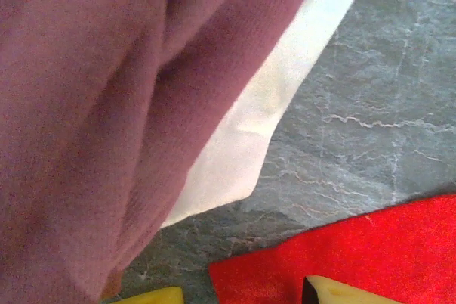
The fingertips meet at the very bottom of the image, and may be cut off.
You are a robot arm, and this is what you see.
<question>how far do my fingers have to go to hit the red cloth at <415, 253>, each way</question>
<answer>6.2 cm right, then 0.4 cm up, then 1.5 cm forward</answer>
